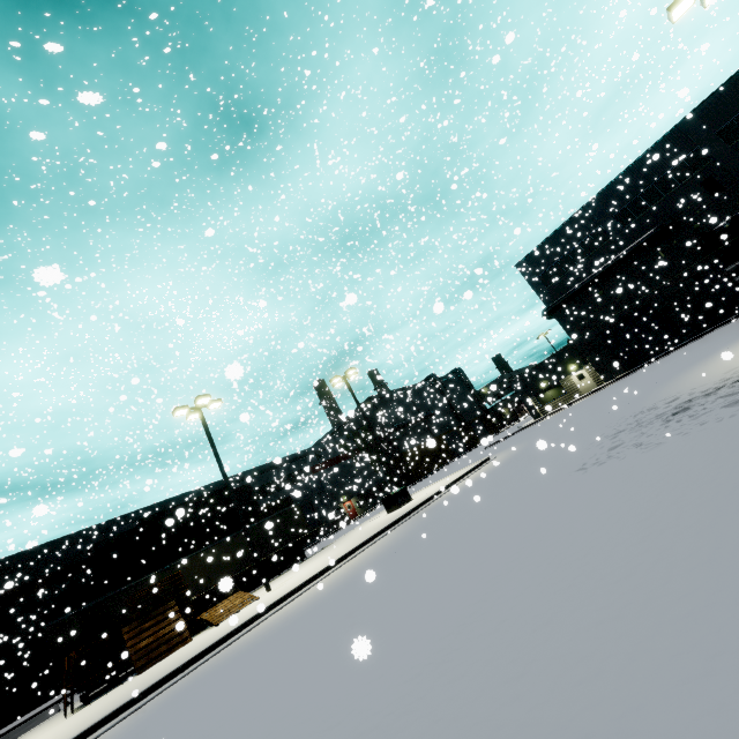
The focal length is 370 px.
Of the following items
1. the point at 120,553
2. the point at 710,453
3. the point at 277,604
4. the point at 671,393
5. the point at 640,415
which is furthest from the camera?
the point at 120,553

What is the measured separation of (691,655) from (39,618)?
137ft

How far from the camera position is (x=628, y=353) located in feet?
112

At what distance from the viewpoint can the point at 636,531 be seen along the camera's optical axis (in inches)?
165

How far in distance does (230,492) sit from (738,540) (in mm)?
18763

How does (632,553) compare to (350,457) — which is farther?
(350,457)

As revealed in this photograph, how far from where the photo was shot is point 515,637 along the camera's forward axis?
3471 mm

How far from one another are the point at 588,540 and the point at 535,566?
73 cm

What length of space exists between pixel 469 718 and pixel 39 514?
3460 millimetres

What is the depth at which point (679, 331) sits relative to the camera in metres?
31.4

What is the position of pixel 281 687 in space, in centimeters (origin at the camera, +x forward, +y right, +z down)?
(546, -131, 470)

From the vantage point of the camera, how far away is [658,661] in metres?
2.37

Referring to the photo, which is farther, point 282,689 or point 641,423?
point 641,423

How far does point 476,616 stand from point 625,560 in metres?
1.74

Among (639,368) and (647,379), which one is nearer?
(647,379)

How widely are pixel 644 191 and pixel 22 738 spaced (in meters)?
50.2

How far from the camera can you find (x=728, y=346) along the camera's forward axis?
15.3m

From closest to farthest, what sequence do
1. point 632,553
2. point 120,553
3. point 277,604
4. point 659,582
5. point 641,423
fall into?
point 659,582 < point 632,553 < point 641,423 < point 277,604 < point 120,553

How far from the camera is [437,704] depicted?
3139 mm

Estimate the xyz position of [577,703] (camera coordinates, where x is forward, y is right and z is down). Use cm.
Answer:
(238, 134, 215)

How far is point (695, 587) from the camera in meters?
2.83

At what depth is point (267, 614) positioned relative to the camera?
12.2m

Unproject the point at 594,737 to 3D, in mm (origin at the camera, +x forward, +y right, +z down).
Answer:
(2125, 1292, 2115)
